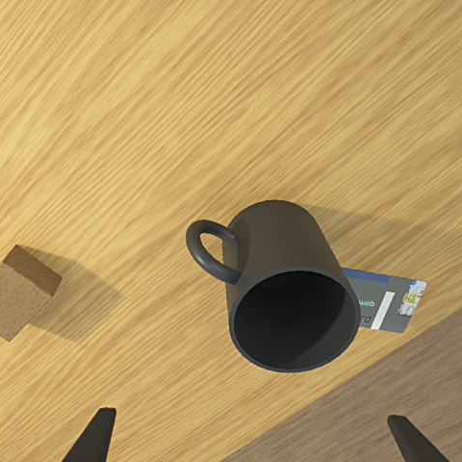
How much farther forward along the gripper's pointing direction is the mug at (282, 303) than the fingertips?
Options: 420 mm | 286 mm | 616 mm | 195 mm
195 mm
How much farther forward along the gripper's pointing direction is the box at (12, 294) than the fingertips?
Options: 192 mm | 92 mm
192 mm
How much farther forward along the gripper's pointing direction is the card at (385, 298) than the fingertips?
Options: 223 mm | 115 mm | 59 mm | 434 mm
223 mm
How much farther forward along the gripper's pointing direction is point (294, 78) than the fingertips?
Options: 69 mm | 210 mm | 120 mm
210 mm
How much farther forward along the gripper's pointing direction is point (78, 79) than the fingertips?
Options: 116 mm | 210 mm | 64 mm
210 mm
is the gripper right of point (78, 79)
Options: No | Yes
Yes
